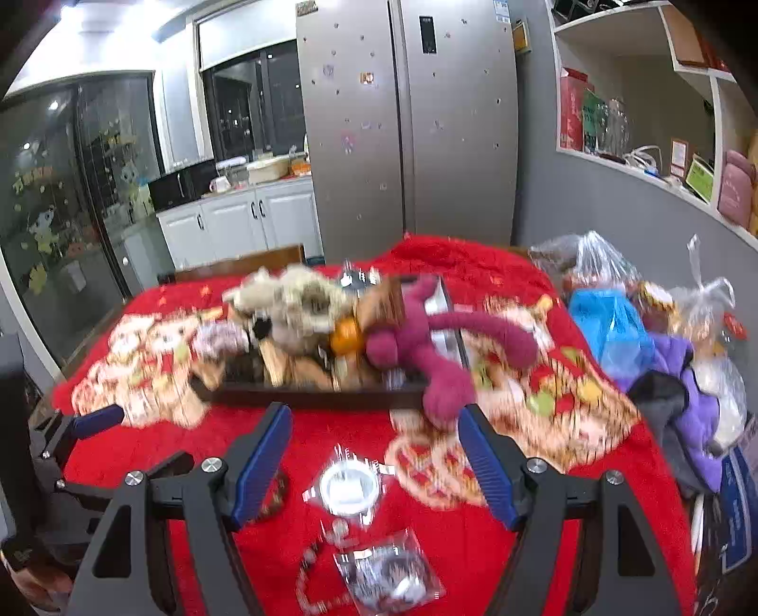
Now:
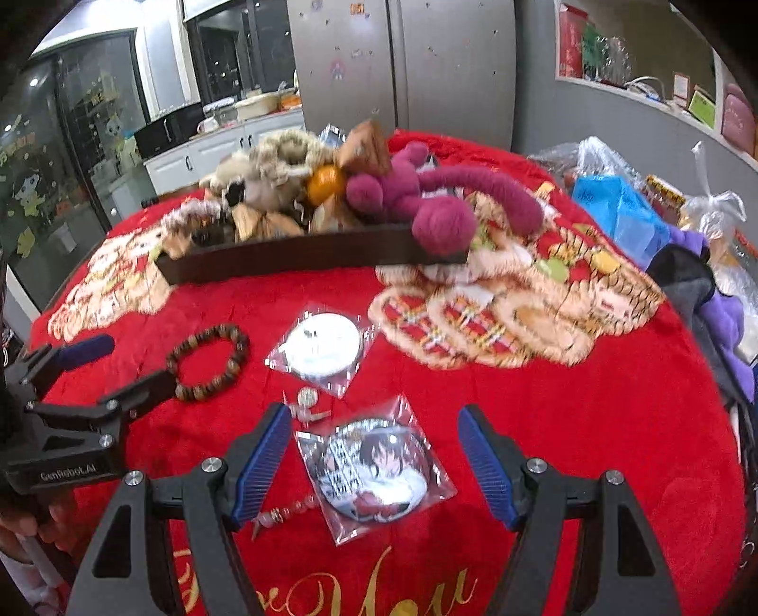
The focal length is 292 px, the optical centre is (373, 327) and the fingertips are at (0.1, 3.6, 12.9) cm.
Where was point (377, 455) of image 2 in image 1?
[393, 570]
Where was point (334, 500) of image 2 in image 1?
[363, 599]
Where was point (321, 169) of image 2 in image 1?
[343, 322]
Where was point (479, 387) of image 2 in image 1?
[468, 525]
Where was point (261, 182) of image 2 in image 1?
[288, 329]
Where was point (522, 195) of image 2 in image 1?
[520, 334]
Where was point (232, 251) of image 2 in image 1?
[265, 394]
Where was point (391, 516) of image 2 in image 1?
[401, 608]
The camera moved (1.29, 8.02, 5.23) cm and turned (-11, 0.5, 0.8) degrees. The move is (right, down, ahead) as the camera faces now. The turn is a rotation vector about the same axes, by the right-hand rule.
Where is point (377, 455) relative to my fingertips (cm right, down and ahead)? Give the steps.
Match in image 1: (393, 570)
Lens distortion: too large to triangulate
Depth ≈ 13.4 cm
Right of the camera ≈ 0.2 cm
Down from the camera ≈ 6.3 cm
Offset = (right, down, depth) − fingertips = (0.2, 6.3, 13.4) − (0.1, 3.6, 12.9) = (0.1, 2.7, 0.5) cm
Would the fingertips close on that exact spot? no
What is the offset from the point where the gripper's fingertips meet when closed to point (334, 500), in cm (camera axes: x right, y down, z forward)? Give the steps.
Match in image 1: (363, 599)
Lens distortion: too large to triangulate
Depth ≈ 11.9 cm
Right of the camera ≈ -1.8 cm
Down from the camera ≈ 8.1 cm
Offset = (right, down, depth) − fingertips = (-1.8, 8.1, 11.9) − (0.1, 3.6, 12.9) = (-1.9, 4.5, -1.0) cm
Would the fingertips close on that exact spot? no
